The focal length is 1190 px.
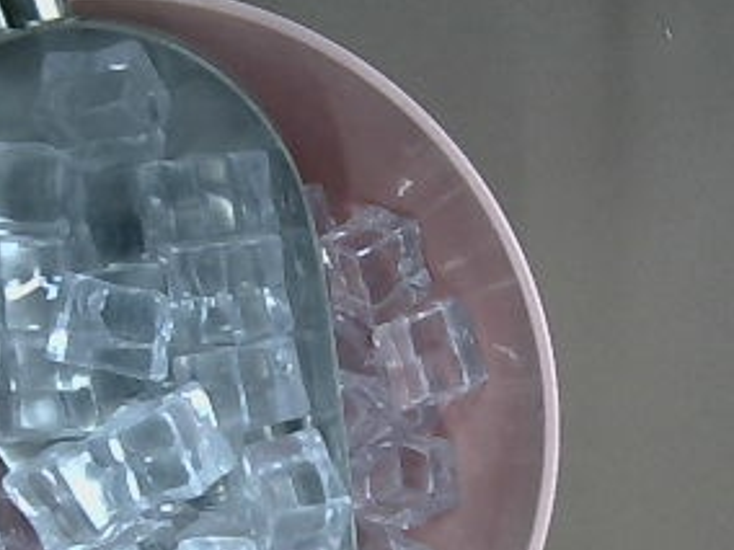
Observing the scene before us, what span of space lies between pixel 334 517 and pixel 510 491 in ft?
0.148

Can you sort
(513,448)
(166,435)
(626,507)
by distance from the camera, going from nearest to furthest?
(166,435)
(513,448)
(626,507)

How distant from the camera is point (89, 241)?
0.282 m

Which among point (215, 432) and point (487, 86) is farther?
point (487, 86)

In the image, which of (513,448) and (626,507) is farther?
(626,507)

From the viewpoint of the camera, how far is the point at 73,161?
0.281 meters

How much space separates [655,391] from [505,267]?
0.369 feet

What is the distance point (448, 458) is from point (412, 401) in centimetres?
2.4

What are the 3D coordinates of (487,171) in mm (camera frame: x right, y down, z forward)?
(37, -31, 369)

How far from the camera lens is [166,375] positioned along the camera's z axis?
0.905 ft

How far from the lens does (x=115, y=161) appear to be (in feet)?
0.924

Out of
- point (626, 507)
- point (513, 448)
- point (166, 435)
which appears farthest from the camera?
point (626, 507)

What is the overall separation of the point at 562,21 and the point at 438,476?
14.6cm

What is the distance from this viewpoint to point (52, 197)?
0.925 ft

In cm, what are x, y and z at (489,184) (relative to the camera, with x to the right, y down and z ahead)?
(3.7, -2.7, 36.9)

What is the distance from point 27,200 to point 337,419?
8.8 centimetres

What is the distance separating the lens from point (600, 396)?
364 millimetres

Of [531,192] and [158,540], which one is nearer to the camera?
[158,540]

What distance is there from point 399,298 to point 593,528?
0.339ft

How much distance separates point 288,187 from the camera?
280mm

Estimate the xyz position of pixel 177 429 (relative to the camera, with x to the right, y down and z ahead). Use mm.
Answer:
(-43, 35, 269)

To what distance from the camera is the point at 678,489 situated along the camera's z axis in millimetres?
362

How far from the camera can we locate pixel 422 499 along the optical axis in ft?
1.049
